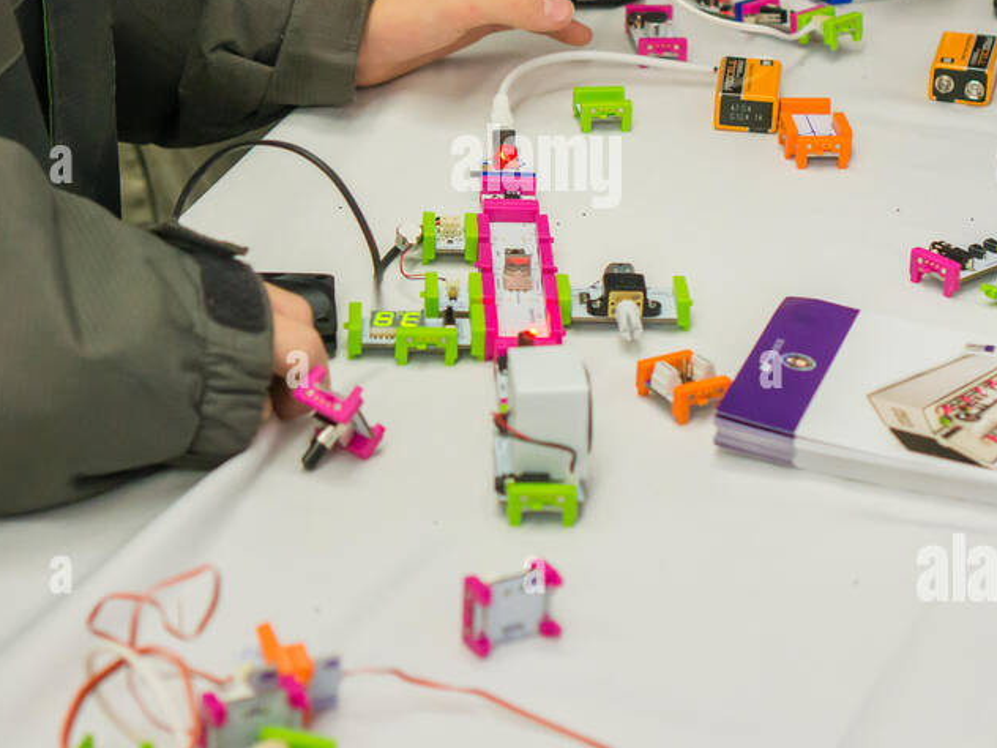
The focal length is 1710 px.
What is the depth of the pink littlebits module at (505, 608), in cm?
65.9
